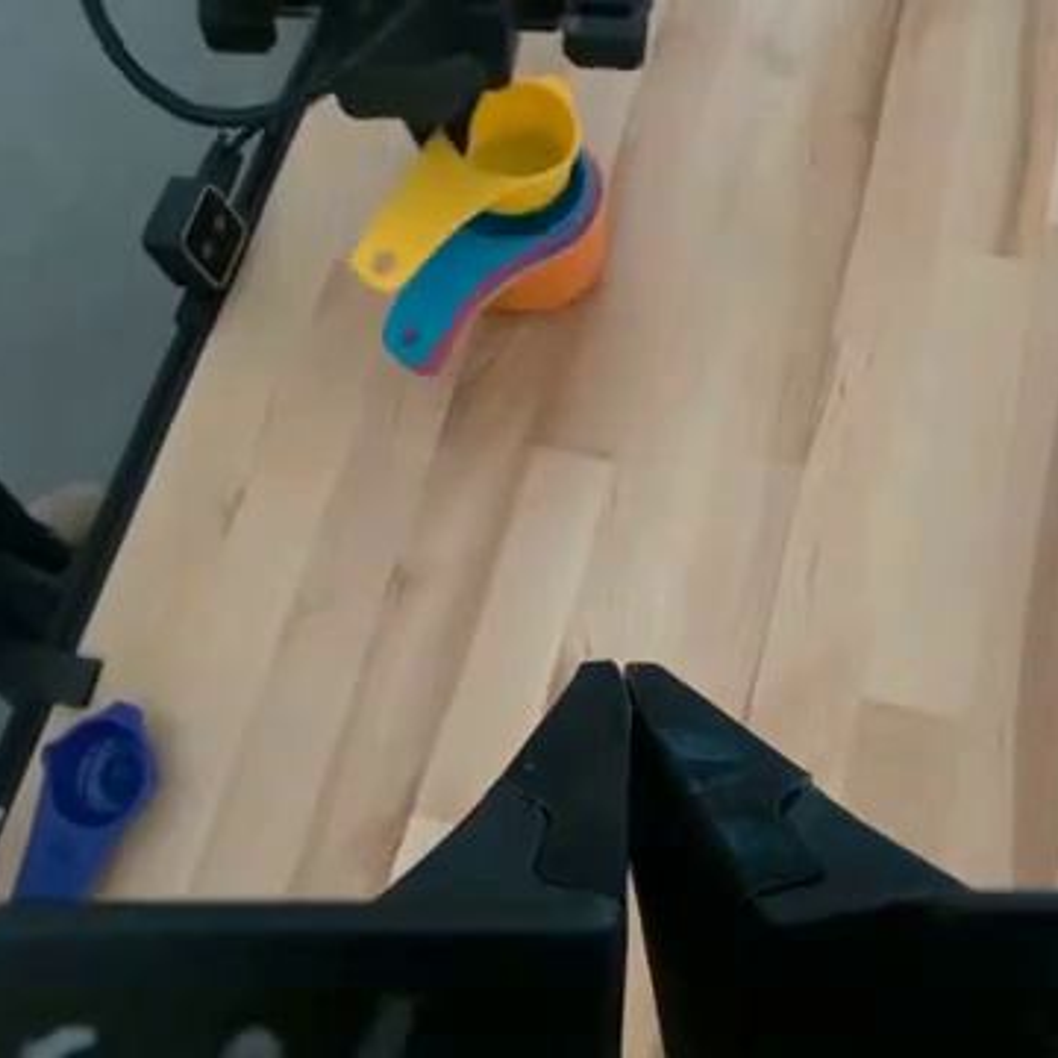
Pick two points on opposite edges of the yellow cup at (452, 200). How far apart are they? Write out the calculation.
Actual size ≈ 12.3 cm
Edges: (360, 273), (573, 105)
Size in pixels = sqrt((573 - 360)^2 + (273 - 105)^2) = 271 px
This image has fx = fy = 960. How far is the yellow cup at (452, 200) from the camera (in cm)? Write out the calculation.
Depth = focal length * actual size / size in pixels = 960 * 12.3 / 271 = 43.6 cm
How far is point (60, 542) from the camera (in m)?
1.38
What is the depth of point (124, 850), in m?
0.45
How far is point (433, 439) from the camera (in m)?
0.50
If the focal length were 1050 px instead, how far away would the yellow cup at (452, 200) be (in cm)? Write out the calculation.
Depth = focal length * actual size / size in pixels = 1050 * 12.3 / 271 = 47.7 cm
